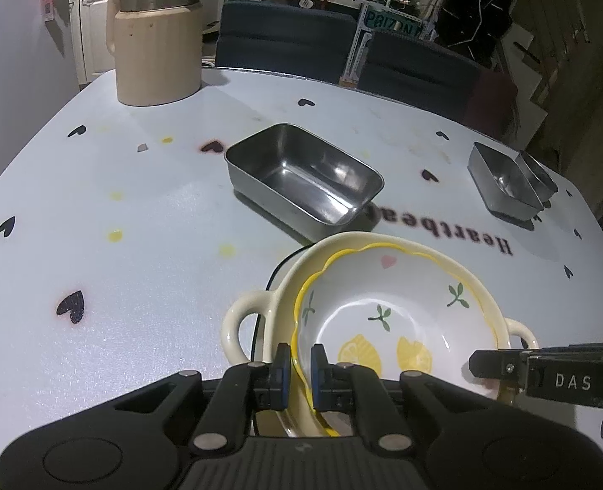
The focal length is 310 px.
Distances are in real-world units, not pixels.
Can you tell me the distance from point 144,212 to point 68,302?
11.1 cm

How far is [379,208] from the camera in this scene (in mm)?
338

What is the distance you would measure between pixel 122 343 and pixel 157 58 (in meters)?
0.369

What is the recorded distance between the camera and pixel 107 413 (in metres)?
0.058

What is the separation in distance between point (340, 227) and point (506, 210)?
28.8 cm

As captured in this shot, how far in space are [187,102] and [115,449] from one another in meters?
0.471

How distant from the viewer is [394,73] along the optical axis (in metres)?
0.806

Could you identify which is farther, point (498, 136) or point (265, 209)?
point (498, 136)

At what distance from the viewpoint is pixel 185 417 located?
0.229 feet

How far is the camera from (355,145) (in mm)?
414

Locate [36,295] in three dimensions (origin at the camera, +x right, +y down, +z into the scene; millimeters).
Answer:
(-229, 35, 195)

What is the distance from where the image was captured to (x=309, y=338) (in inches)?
7.06

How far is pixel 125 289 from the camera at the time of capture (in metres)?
0.220

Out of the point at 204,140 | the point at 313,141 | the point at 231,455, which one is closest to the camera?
the point at 231,455

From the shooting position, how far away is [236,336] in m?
0.144

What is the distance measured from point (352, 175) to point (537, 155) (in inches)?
113.96

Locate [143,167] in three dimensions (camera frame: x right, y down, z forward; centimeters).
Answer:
(-17.5, -9.0, 31.0)

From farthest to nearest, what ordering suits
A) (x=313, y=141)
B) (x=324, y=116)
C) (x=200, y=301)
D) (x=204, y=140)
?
(x=324, y=116), (x=204, y=140), (x=313, y=141), (x=200, y=301)

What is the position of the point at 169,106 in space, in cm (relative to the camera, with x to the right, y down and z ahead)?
(-19.3, -20.9, 40.1)

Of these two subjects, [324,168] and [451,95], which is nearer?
[324,168]

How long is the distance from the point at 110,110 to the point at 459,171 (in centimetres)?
54.9

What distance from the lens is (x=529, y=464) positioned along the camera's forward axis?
0.123 ft

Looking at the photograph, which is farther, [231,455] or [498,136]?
[498,136]
